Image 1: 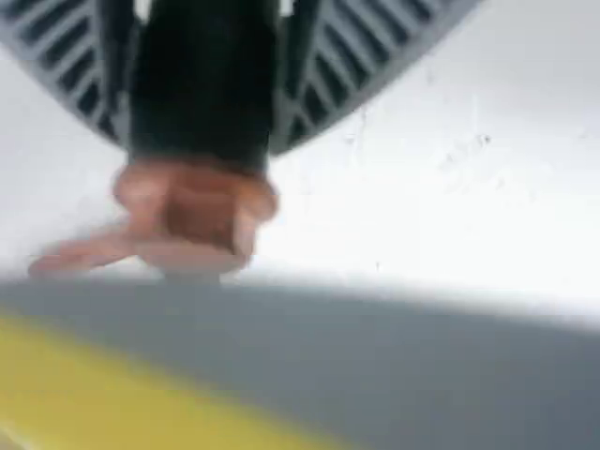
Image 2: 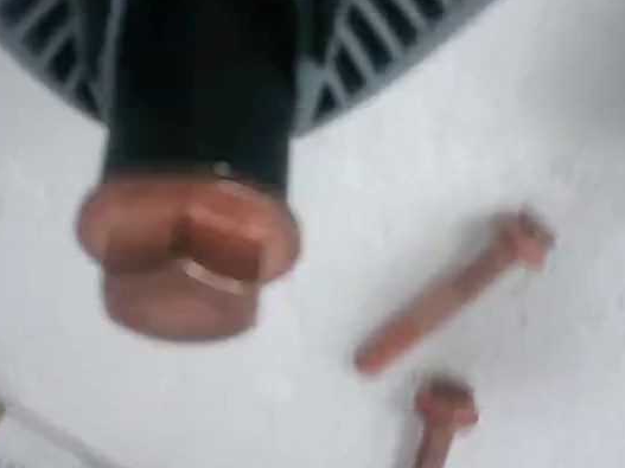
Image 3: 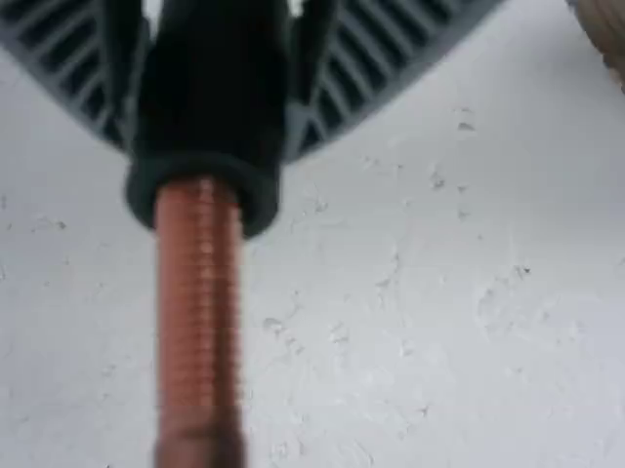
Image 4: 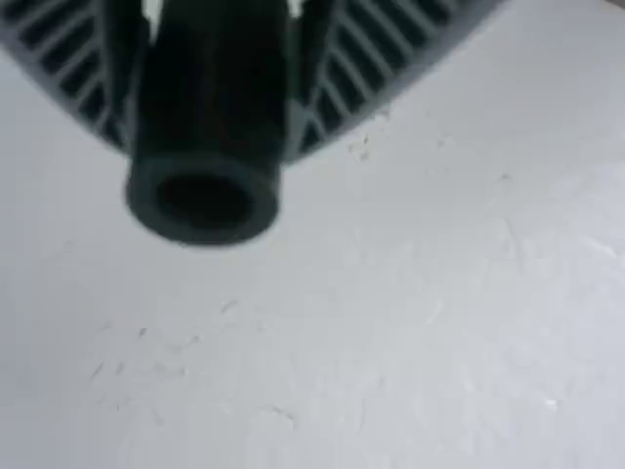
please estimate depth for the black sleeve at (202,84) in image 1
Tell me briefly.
Estimated at 3.8 in.
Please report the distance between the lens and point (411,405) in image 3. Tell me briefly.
Point (411,405) in image 3 sits about 8.5 in away.
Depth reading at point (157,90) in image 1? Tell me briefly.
Roughly 3.9 in.
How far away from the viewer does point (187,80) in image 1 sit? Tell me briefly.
It's about 3.8 in away.
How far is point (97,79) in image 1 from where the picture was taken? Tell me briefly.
Estimated at 3.8 in.
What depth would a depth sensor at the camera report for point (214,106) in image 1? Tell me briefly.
Roughly 3.9 in.
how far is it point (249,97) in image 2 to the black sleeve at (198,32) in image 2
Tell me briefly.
Close to 0.6 in.
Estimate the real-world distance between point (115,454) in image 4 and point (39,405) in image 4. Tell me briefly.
1.9 in
